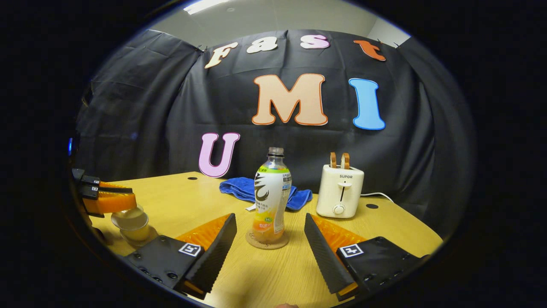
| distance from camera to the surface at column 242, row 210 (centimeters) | 36.1 |
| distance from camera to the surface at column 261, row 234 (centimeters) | 20.4 |
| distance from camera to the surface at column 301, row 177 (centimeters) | 57.7 |
